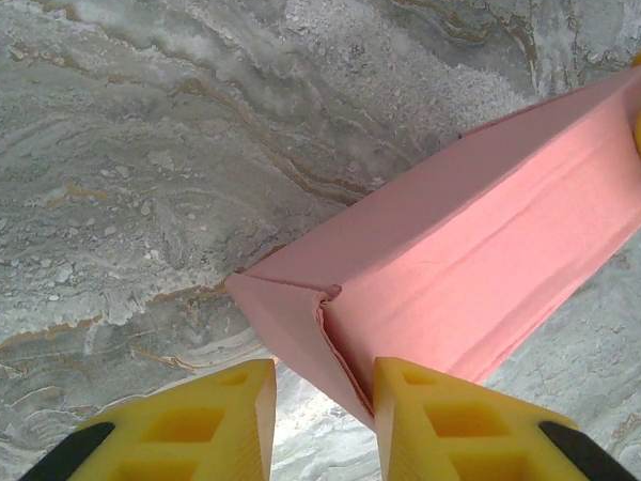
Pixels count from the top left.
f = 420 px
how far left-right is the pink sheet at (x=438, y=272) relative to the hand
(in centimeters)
Maybe 2.8 centimeters right.
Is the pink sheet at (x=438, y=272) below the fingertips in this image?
No.
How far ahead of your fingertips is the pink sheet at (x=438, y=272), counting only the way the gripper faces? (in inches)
Around 0.7 inches to go.
